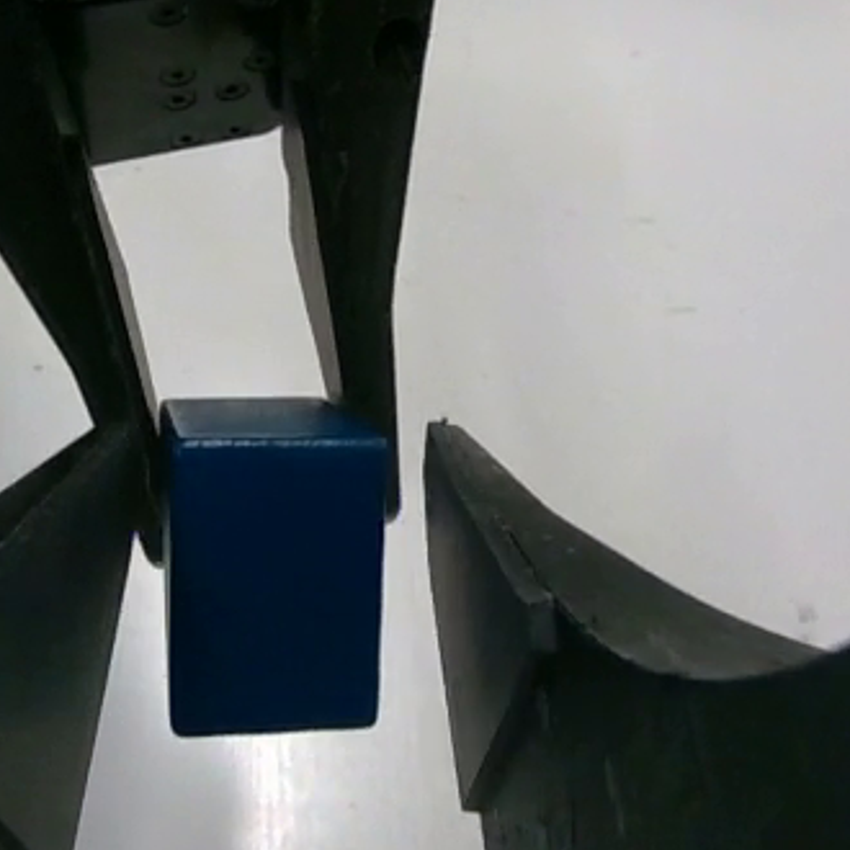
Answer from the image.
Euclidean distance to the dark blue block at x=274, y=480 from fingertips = 12 mm
